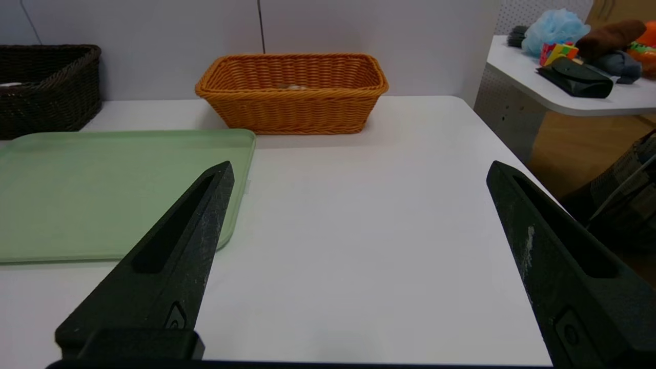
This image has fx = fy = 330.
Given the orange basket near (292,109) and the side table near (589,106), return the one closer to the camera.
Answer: orange basket
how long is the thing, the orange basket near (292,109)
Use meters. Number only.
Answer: 0.268
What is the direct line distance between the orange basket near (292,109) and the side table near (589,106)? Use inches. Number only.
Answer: 23.3
